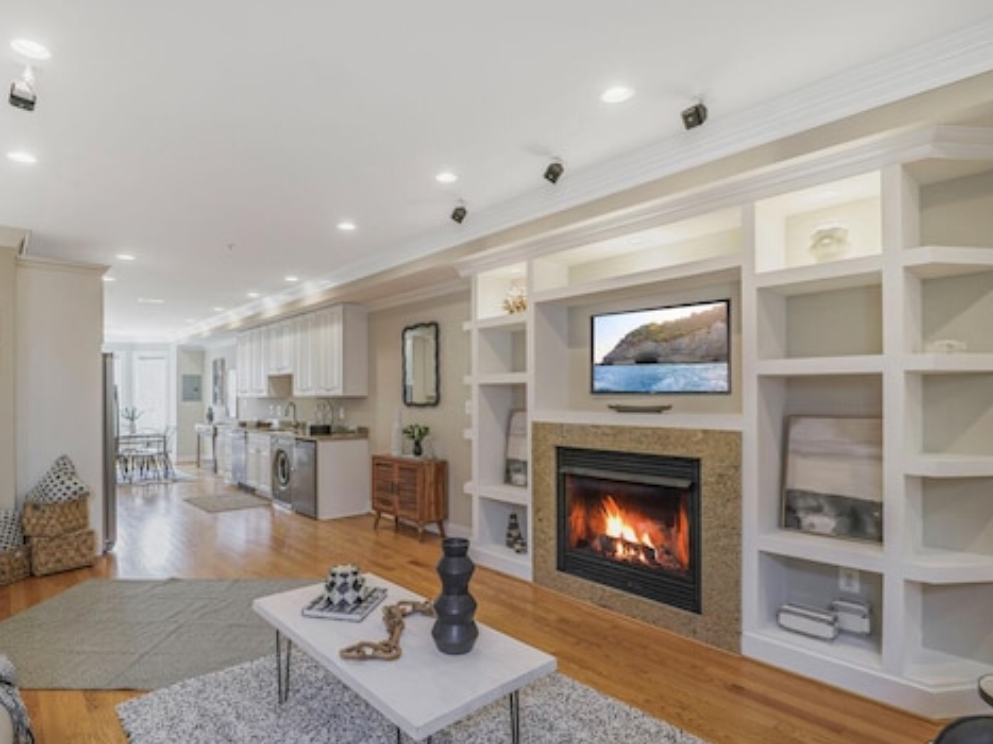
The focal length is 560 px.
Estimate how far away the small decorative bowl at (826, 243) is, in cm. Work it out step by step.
Endpoints: (809, 245), (850, 245)
Actual size ≈ 20.0 cm
Size in pixels = 850 - 809 = 41 px
Distance from the camera = focal length · actual size / size in pixels = 560 · 20.0 / 41 = 273.2 cm
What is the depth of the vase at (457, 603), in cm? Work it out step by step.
Endpoints: (455, 536), (454, 655)
Actual size ≈ 40.3 cm
Size in pixels = √((455 - 454)² + (655 - 536)²) = 119 px
Distance from the camera = focal length · actual size / size in pixels = 560 · 40.3 / 119 = 189.6 cm
